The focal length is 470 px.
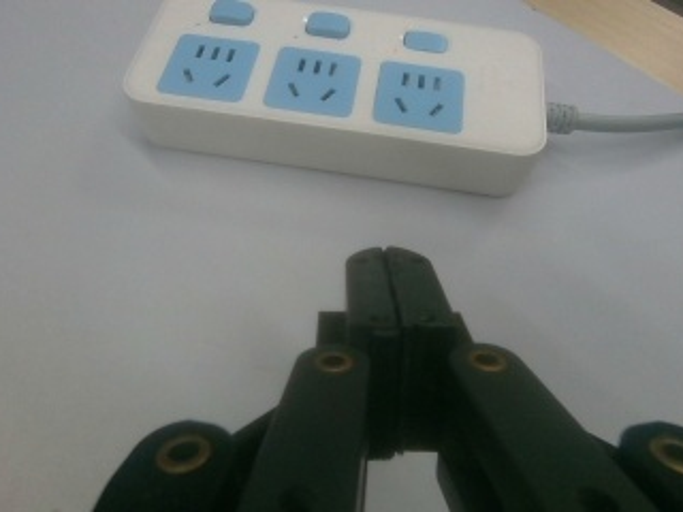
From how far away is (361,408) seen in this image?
0.06 metres

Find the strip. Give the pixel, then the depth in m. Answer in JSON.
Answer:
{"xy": [340, 90], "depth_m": 0.183}

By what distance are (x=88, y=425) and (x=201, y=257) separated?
70 mm

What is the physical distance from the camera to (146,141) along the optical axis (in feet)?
0.68

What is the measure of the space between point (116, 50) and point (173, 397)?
6.96 inches

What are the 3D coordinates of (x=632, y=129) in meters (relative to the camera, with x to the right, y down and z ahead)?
(0.129, -0.056, 0.203)

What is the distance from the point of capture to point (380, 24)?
20.1cm

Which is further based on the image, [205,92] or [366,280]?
[205,92]

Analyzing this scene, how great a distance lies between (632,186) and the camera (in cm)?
20.8

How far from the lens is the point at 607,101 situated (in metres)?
0.23

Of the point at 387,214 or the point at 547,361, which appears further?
the point at 387,214

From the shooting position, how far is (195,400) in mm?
159

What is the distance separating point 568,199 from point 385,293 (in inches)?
5.83

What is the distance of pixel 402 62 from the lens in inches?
7.56

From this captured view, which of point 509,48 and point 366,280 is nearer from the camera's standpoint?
point 366,280

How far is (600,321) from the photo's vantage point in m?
0.18

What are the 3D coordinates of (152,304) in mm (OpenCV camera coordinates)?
(-71, 18, 173)

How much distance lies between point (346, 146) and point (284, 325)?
0.242 ft
